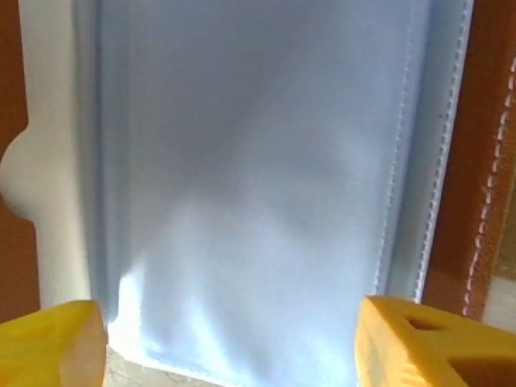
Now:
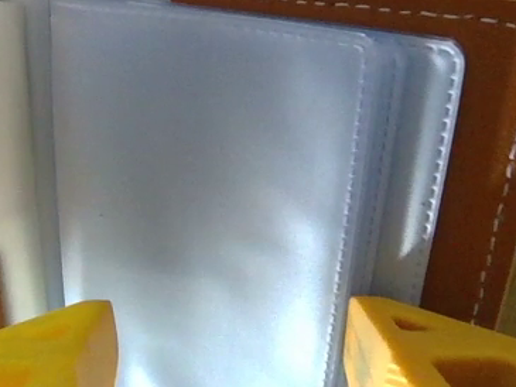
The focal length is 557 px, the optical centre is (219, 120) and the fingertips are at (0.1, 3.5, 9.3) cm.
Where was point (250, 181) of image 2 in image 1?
[309, 113]
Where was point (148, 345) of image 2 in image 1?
[205, 279]
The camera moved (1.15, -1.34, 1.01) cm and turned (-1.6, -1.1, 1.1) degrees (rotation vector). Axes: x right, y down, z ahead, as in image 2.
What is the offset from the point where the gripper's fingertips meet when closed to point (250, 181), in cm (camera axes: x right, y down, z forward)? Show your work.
In image 1: (309, 113)
Lens distortion: small
Corrected for the turn = (309, 113) rotated by (1.6, 1.1, -1.1) degrees = (320, 96)
Parallax in y = 96 − 181 = -85 px
Pixels from centre = 96 − 120 = -24 px
Depth = (focal length × move down − pixels from centre × move ahead) / parallax = (557 × (-1.34) − (-24) × 1.01) / (-85) = (-746.38 − (-24.24)) / (-85) = -722.14 / (-85) = 8.5 cm
Right of the camera = (x − centre x) × depth / focal length = (250 − 219) × 8.5 / 557 = 0.5 cm
Down from the camera = (y − centre y) × depth / focal length = (181 − 120) × 8.5 / 557 = 0.9 cm
From the fingertips = (right, down, depth) − fingertips = (0.5, 0.9, 8.5) − (0.1, 3.5, 9.3) = (0.4, -2.6, -0.8) cm
Would closing now pinch that exact spot? no
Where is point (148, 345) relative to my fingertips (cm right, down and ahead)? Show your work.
In image 1: (205, 279)
Lens distortion: small
Corrected for the turn = (205, 279) rotated by (1.6, 1.1, -1.1) degrees = (219, 262)
Parallax in y = 262 − 345 = -83 px
Pixels from centre = 262 − 120 = 142 px
Depth = (focal length × move down − pixels from centre × move ahead) / parallax = (557 × (-1.34) − 142 × 1.01) / (-83) = (-746.38 − 143.42) / (-83) = -889.8 / (-83) = 10.7 cm
Right of the camera = (x − centre x) × depth / focal length = (148 − 219) × 10.7 / 557 = -1.4 cm
Down from the camera = (y − centre y) × depth / focal length = (345 − 120) × 10.7 / 557 = 4.3 cm
From the fingertips = (right, down, depth) − fingertips = (-1.4, 4.3, 10.7) − (0.1, 3.5, 9.3) = (-1.5, 0.8, 1.4) cm
Would closing now pinch that exact spot? maybe
